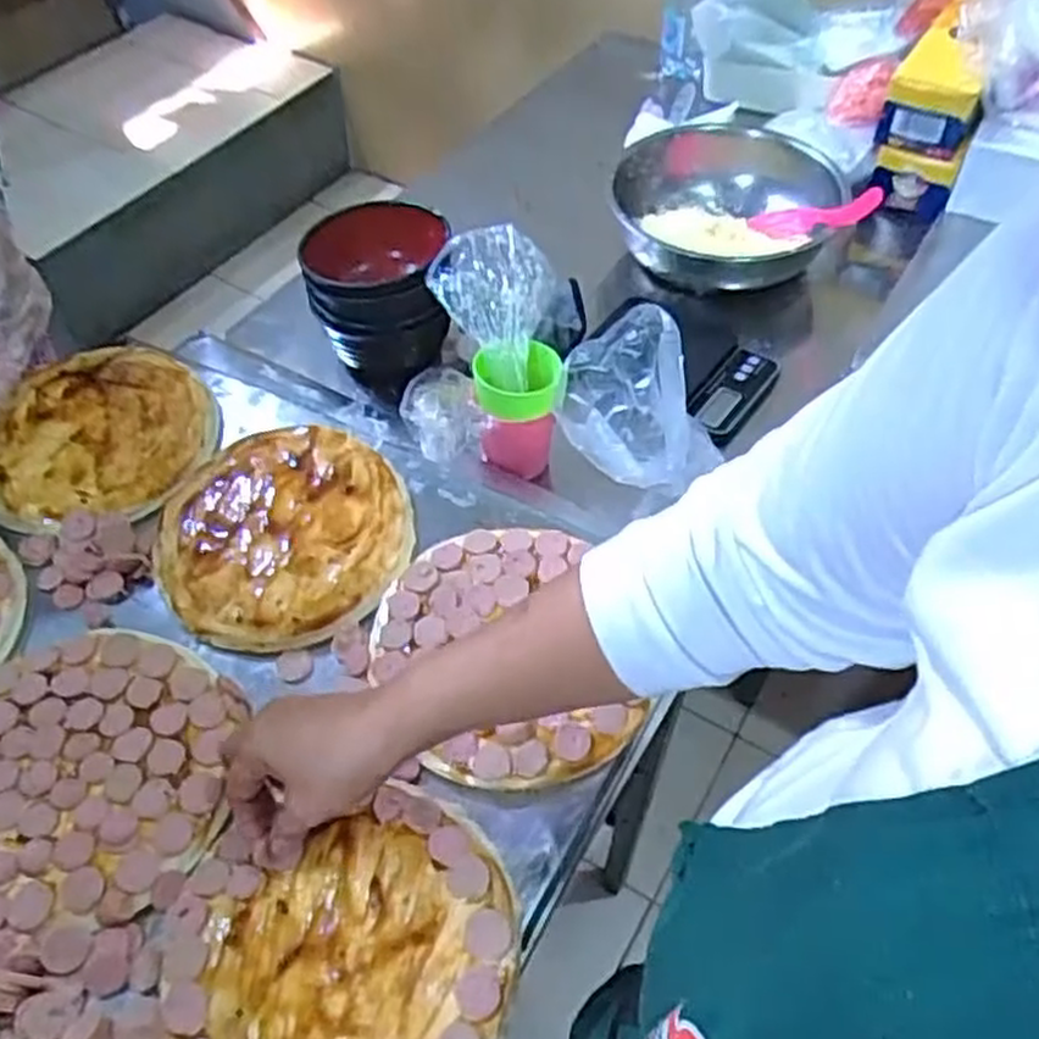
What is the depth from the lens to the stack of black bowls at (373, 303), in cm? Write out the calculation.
Edge pixels: (386, 201), (386, 402)
Physical size across the line of sight ≈ 19.8 cm
Apparent size = 402 − 201 = 201 px
Focal length ≈ 900 px
Distance from the camera = focal length × physical size / apparent size = 900 × 19.8 / 201 = 88.7 cm
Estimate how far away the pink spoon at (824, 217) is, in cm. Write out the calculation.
Edge pixels: (750, 228), (884, 196)
Physical size across the line of sight ≈ 14.5 cm
Apparent size = √((884 − 750)² + (228 − 196)²) = 138 px
Distance from the camera = focal length × physical size / apparent size = 900 × 14.5 / 138 = 94.6 cm
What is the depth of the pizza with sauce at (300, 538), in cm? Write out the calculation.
Edge pixels: (155, 543), (416, 541)
Physical size across the line of sight ≈ 19.8 cm
Apparent size = √((416 − 155)² + (543 − 541)²) = 261 px
Distance from the camera = focal length × physical size / apparent size = 900 × 19.8 / 261 = 68.3 cm
